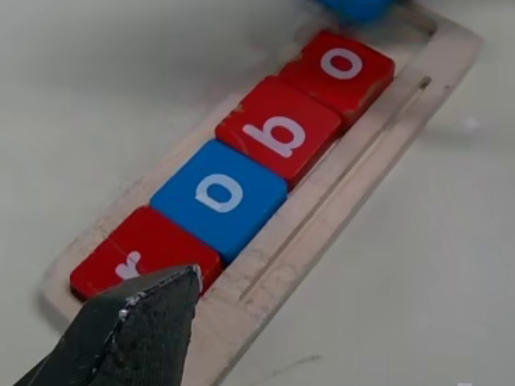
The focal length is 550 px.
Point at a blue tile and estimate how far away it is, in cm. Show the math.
Location: (221, 197)
Endpoints: (182, 167), (263, 226)
Size in the image = √((263 - 182)² + (226 - 167)²) = 100 px
Actual size ≈ 3.1 cm
Depth = focal length · actual size / size in the image = 550 · 3.1 / 100 = 17.1 cm
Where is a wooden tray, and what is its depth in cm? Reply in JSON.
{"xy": [433, 51], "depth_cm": 20.4}
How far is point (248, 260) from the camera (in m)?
0.159
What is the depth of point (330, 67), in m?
0.189
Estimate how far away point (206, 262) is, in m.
0.154
